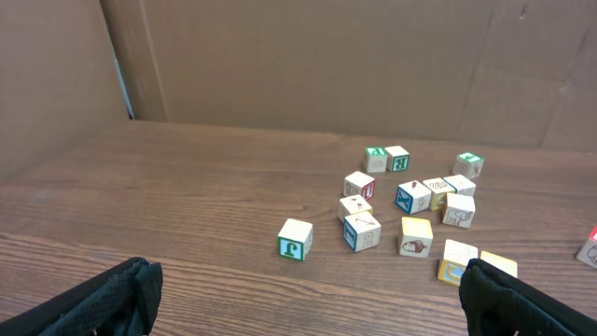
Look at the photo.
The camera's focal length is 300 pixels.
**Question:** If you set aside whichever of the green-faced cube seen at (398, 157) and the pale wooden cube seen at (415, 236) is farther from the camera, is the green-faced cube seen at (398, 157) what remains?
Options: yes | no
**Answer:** no

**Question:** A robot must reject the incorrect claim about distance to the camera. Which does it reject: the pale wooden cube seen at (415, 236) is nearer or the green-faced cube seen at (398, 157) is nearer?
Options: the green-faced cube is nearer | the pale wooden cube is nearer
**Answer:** the green-faced cube is nearer

